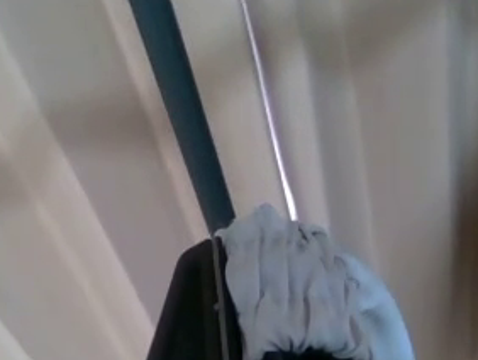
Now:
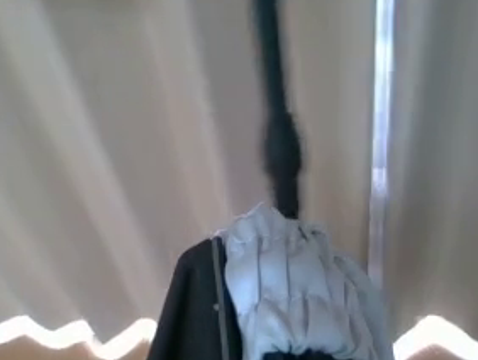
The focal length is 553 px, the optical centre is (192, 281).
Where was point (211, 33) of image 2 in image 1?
[123, 207]
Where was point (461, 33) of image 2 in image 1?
[359, 151]
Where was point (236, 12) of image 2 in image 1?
[145, 183]
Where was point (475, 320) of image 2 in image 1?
out of view
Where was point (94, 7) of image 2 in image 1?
out of view
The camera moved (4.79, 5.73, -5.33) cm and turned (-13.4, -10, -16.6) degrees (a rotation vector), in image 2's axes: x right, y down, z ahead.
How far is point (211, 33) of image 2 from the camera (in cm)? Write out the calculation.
In image 1: (123, 207)
Lens distortion: small
With the camera's turn undone = (123, 207) rotated by (13.4, 10, 16.6) degrees = (263, 67)
Shift in x = 263 - 211 = 52 px
Pixels from centre = 263 - 192 = 71 px
Depth = (focal length * move right - pixels from centre * move ahead) / shift = (553 * 4.79 - 71 * (-5.33)) / 52 = (2648.87 - (-378.43)) / 52 = 3027.3 / 52 = 58.2 cm
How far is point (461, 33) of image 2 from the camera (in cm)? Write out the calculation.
In image 1: (359, 151)
Lens distortion: small
With the camera's turn undone = (359, 151) rotated by (13.4, 10, 16.6) degrees = (546, 68)
Shift in x = 546 - 461 = 85 px
Pixels from centre = 546 - 192 = 354 px
Depth = (focal length * move right - pixels from centre * move ahead) / shift = (553 * 4.79 - 354 * (-5.33)) / 85 = (2648.87 - (-1886.82)) / 85 = 4535.69 / 85 = 53.4 cm
